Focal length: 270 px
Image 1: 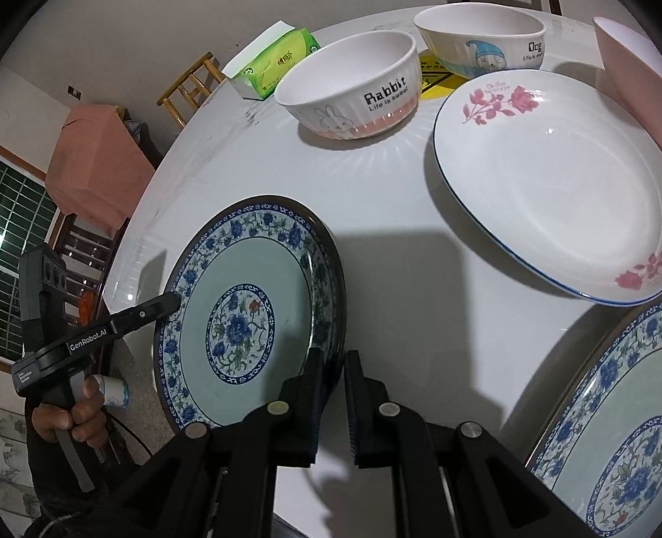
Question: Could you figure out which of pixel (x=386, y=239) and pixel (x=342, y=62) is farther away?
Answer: pixel (x=342, y=62)

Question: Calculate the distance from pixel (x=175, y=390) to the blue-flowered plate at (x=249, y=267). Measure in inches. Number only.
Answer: 4.9

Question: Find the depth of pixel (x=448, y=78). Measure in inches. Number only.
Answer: 7.1

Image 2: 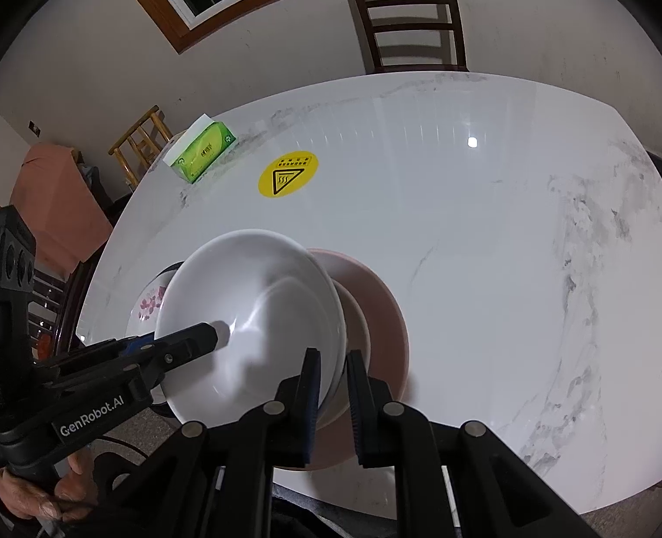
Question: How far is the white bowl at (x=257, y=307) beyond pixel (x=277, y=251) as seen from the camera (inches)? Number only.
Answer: 1.3

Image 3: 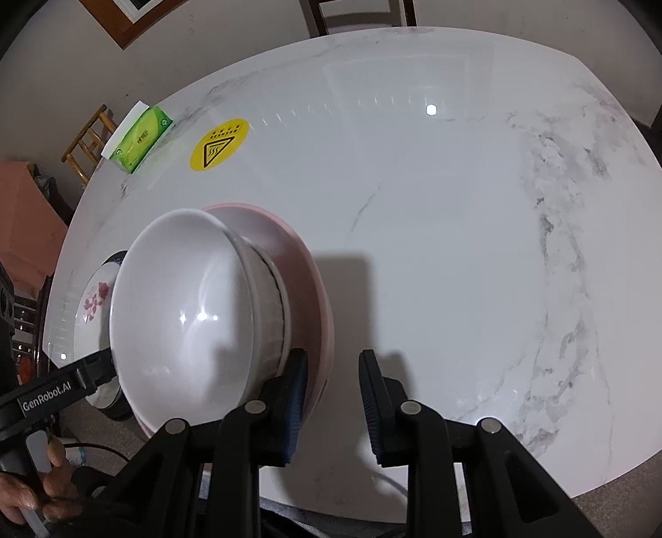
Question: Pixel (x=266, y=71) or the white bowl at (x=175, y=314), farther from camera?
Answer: pixel (x=266, y=71)

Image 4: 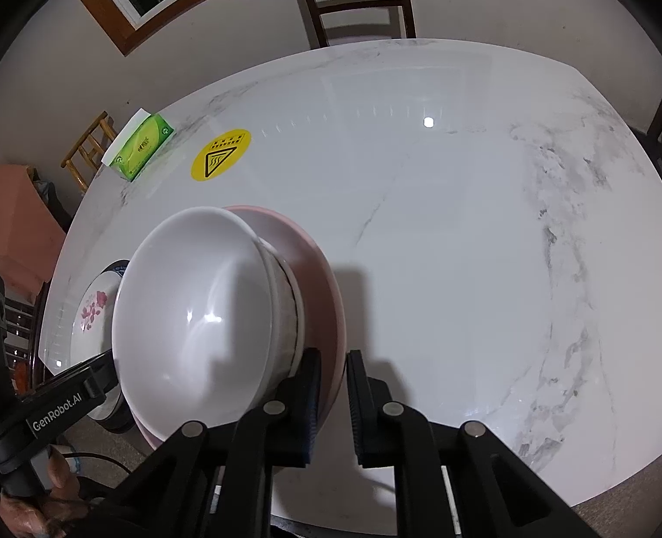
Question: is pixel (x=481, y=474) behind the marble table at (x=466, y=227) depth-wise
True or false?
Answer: False.

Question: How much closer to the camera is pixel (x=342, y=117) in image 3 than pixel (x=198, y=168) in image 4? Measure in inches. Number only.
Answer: 2.1

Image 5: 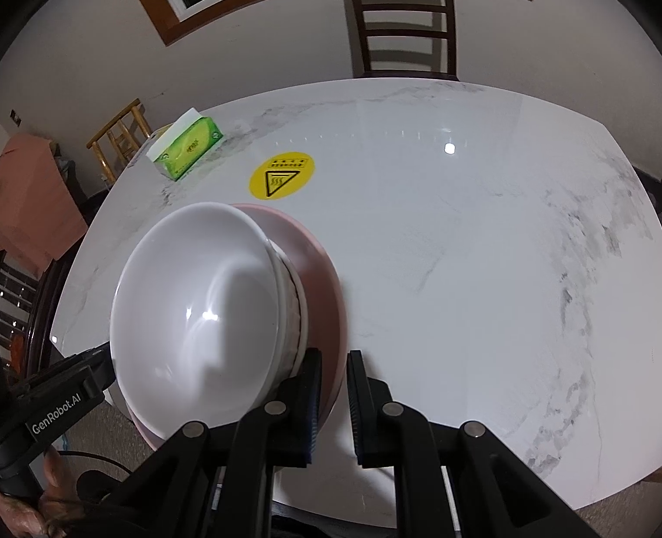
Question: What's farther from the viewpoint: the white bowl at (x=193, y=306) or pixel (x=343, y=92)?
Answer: pixel (x=343, y=92)

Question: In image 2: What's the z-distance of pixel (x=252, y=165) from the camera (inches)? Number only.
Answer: 16.6

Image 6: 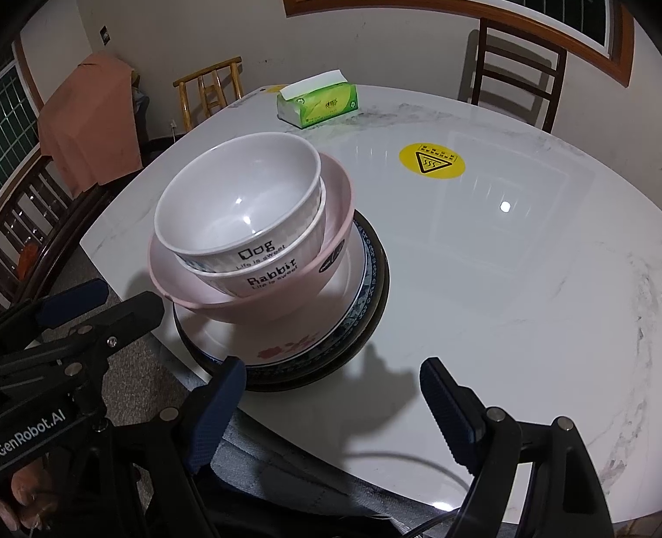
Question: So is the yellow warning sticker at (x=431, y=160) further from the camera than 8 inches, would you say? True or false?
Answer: True.

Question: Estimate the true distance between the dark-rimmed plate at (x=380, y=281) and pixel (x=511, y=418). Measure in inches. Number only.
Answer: 6.0

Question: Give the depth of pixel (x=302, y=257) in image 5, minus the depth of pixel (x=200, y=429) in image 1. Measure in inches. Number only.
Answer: 2.8

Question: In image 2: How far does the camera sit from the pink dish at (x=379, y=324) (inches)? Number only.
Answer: 6.0

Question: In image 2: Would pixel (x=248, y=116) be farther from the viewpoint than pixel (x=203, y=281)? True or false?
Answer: True.

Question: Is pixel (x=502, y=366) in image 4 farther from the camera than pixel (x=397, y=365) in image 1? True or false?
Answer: True.

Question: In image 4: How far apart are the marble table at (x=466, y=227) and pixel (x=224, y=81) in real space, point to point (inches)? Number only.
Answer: 23.3

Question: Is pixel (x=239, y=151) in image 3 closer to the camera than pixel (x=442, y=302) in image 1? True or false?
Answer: False.

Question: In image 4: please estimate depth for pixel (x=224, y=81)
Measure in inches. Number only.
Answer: 18.1

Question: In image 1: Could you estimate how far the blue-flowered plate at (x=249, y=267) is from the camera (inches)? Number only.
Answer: 7.5

